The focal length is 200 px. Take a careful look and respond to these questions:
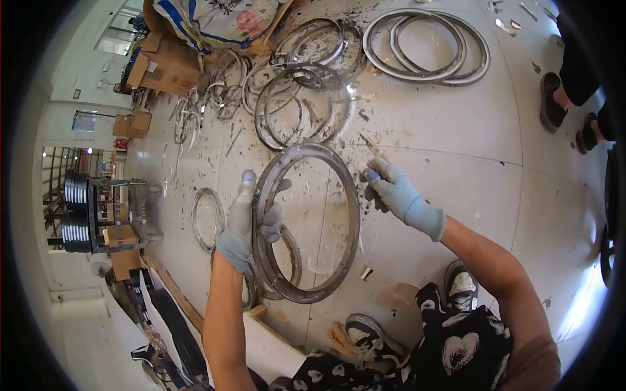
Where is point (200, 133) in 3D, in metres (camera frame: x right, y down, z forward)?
(-0.711, -0.385, 1.055)

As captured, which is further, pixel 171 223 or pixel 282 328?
pixel 171 223

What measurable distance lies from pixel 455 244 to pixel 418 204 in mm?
88

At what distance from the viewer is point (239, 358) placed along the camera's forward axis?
0.771 ft

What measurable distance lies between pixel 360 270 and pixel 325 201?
0.240 metres

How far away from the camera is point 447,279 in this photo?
1.356 ft

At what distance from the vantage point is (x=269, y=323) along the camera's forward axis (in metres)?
0.766

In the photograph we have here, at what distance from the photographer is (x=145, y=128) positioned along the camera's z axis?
1.904 metres

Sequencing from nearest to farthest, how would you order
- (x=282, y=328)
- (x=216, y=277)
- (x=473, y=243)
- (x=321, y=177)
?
1. (x=473, y=243)
2. (x=216, y=277)
3. (x=321, y=177)
4. (x=282, y=328)

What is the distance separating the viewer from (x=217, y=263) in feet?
0.888

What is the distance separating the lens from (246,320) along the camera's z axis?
26.66 inches

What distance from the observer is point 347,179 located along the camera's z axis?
0.524 meters

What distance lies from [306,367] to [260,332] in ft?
1.071

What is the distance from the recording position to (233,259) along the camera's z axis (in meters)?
0.278

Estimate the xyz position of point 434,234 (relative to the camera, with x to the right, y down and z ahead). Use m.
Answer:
(0.183, 0.060, 0.265)

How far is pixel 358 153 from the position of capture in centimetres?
57.5

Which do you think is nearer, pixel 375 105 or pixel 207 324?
pixel 207 324

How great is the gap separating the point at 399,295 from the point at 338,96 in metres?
0.654

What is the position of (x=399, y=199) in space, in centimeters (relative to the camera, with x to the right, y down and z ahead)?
(12.6, 0.5, 28.3)

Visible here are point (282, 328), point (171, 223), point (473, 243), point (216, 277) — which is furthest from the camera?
point (171, 223)

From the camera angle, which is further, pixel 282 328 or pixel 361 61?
pixel 282 328

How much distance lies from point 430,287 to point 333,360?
35.0cm

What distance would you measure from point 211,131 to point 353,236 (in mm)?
952
